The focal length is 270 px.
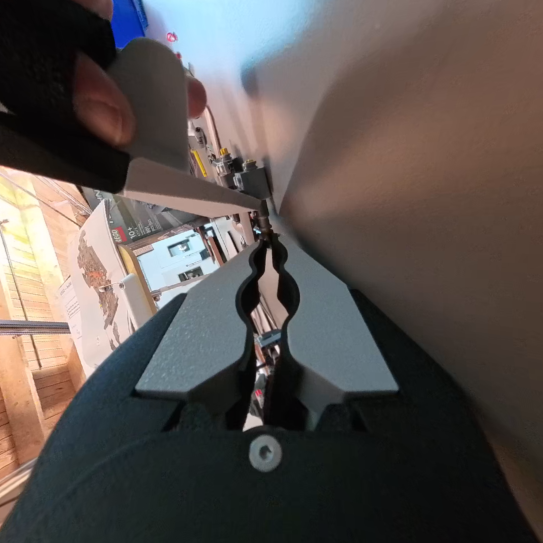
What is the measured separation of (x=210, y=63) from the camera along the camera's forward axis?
0.508 ft

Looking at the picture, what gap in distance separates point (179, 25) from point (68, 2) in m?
0.148

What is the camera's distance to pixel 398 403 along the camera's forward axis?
0.204 ft

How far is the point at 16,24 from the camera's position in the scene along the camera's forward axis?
0.222ft

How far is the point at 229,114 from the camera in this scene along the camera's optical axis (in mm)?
159

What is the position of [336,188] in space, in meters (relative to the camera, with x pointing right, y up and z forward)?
(0.020, 0.026, 0.083)

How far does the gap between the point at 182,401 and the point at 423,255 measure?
0.211 feet

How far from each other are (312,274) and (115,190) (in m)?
0.079

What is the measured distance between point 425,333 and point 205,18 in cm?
17.1

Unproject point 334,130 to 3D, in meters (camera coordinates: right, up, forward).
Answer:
(0.017, 0.039, 0.073)

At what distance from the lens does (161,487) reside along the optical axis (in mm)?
46

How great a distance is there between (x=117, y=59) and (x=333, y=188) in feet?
0.295

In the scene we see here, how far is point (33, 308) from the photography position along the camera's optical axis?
12.967 feet

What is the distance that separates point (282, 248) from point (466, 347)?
0.257 ft

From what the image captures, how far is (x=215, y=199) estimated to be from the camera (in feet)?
0.394

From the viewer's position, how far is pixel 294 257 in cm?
11.3

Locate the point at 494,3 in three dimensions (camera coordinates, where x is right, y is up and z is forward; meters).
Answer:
(0.028, 0.034, 0.033)

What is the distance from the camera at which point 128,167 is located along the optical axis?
3.75 inches
